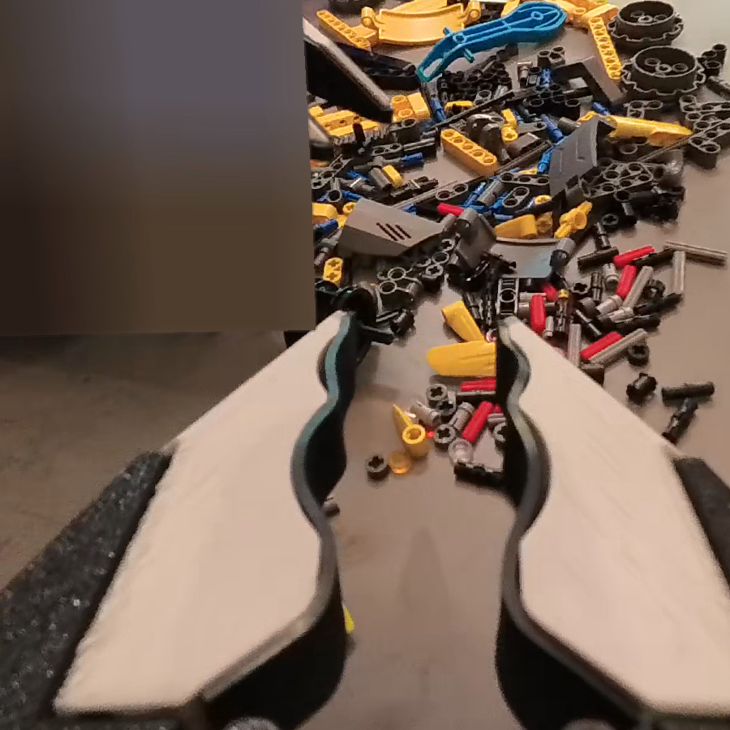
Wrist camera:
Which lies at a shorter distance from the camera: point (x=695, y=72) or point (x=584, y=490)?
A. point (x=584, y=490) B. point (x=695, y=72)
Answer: A
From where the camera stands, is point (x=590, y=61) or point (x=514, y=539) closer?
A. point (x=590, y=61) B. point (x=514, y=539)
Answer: B
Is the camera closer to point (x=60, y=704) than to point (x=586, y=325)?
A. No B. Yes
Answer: B
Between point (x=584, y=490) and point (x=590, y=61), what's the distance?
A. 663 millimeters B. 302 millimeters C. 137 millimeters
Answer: B
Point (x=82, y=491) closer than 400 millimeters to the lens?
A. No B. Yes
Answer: B
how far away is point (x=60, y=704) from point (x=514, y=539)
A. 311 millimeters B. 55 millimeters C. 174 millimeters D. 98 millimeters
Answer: B
